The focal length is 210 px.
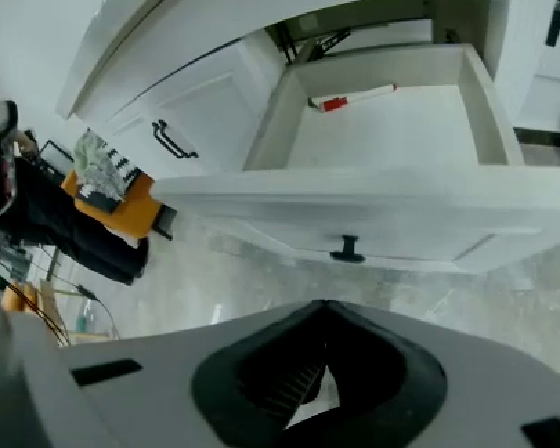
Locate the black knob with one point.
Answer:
(346, 248)

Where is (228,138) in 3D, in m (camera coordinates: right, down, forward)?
(-0.109, -0.170, 0.411)

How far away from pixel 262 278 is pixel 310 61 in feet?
2.448

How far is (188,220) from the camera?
4.039 feet

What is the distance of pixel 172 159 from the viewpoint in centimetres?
57.9

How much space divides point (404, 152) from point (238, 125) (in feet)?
0.951

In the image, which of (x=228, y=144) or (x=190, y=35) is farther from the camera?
(x=228, y=144)

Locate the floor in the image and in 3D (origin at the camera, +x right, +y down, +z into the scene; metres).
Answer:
[499, 313], at (0.604, 0.289, 0.378)

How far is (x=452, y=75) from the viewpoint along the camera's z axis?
0.168 meters

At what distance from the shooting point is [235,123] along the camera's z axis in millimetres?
360

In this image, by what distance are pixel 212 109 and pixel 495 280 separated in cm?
84.1

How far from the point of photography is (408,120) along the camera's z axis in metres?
0.206

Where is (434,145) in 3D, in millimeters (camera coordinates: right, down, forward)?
(174, -88, 184)

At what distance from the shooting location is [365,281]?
62.6 cm

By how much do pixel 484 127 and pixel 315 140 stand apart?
0.209m

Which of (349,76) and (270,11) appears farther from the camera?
(349,76)

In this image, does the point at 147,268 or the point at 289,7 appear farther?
the point at 147,268

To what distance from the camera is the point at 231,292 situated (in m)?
0.897

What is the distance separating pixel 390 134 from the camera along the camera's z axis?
0.215 m
